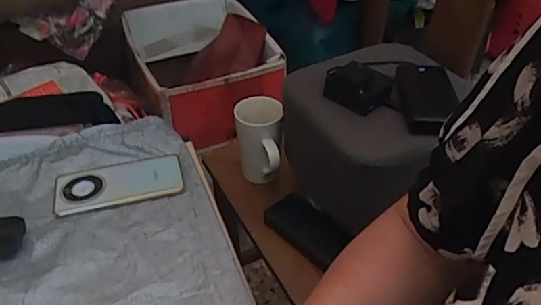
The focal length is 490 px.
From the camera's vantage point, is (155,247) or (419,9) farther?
(419,9)

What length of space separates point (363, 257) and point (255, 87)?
0.99 meters

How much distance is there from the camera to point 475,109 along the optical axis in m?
0.35

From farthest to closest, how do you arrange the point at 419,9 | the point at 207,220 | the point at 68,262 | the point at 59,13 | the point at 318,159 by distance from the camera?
1. the point at 419,9
2. the point at 59,13
3. the point at 318,159
4. the point at 207,220
5. the point at 68,262

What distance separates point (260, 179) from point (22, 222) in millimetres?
421

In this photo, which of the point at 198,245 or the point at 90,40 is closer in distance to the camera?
the point at 198,245

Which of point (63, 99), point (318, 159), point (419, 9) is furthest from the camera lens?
point (419, 9)

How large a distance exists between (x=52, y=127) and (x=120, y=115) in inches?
7.35

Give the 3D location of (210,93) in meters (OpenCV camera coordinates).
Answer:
(-0.154, -0.152, 1.265)

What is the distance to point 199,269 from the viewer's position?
1.778 ft

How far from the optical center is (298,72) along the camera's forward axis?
807 mm

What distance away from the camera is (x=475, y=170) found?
320 millimetres

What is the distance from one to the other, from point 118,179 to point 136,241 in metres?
0.10

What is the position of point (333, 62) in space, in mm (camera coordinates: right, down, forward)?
(102, -147, 805)

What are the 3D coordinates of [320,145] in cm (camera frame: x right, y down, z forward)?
(8.5, -1.3, 83.8)

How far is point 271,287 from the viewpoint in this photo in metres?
1.25

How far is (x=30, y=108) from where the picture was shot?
3.279 feet

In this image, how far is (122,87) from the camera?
118.2cm

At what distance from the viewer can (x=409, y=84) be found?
804 mm

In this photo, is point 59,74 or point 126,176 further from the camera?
point 59,74

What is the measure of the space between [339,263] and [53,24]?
1.03 meters

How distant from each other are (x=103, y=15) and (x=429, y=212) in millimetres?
1145

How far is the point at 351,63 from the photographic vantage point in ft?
2.55
